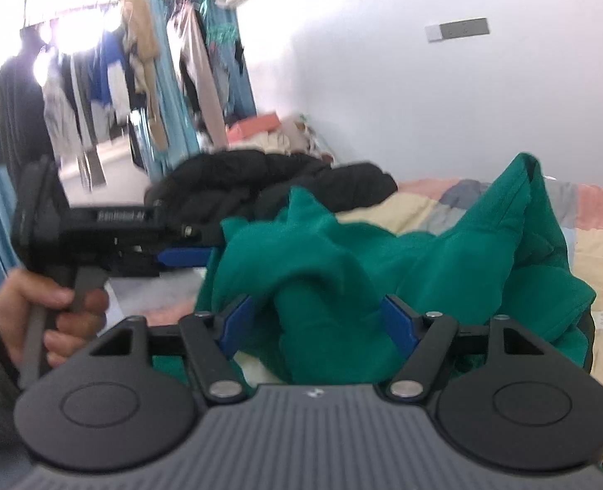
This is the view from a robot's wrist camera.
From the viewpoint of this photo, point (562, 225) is 15 inches away.
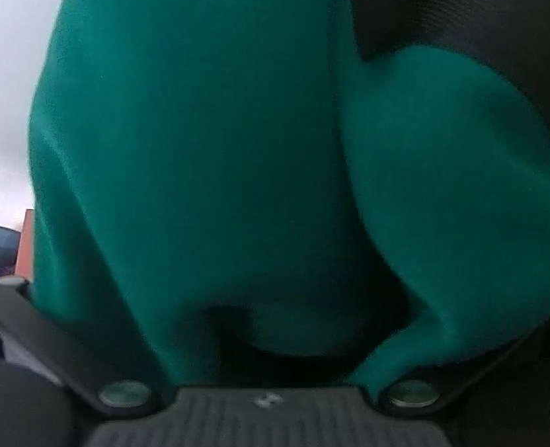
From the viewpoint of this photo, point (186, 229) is 3 inches away.
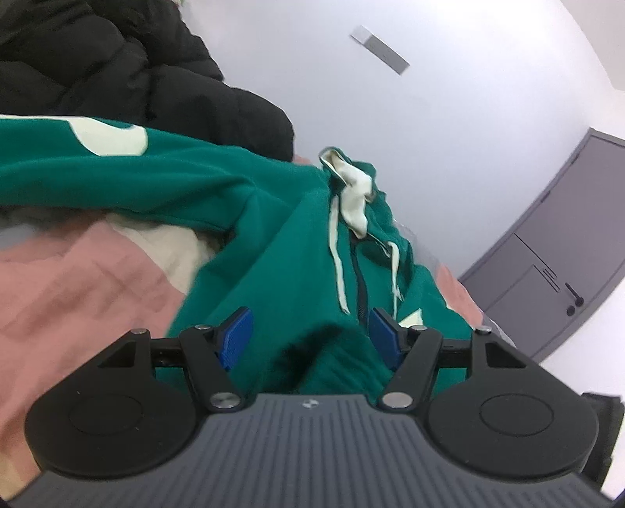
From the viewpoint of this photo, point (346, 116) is 58 inches away.
